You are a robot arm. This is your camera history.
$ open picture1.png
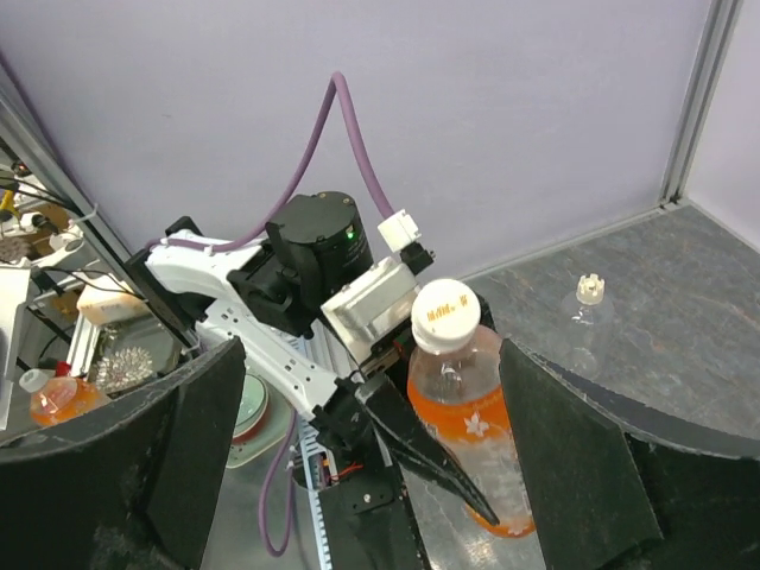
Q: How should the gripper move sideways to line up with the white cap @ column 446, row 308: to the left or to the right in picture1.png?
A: right
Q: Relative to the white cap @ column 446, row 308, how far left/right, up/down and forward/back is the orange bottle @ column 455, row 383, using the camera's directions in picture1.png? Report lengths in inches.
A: right: 0.2 inches, down: 1.4 inches and forward: 0.6 inches
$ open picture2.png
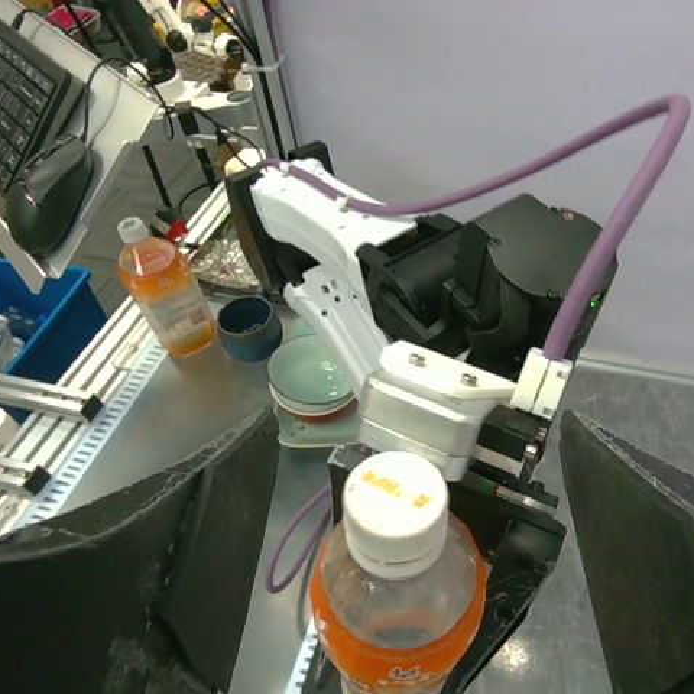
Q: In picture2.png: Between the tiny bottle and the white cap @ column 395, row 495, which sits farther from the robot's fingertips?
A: the tiny bottle
